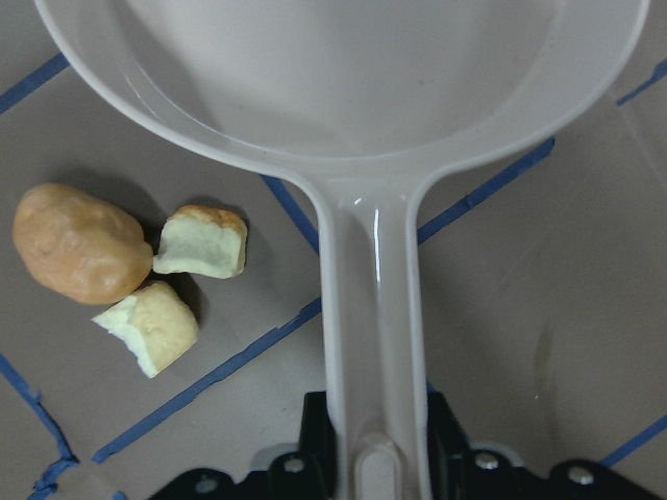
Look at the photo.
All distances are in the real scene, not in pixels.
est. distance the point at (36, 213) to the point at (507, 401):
349 millimeters
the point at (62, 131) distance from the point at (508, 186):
315 millimeters
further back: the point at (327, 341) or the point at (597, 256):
the point at (597, 256)
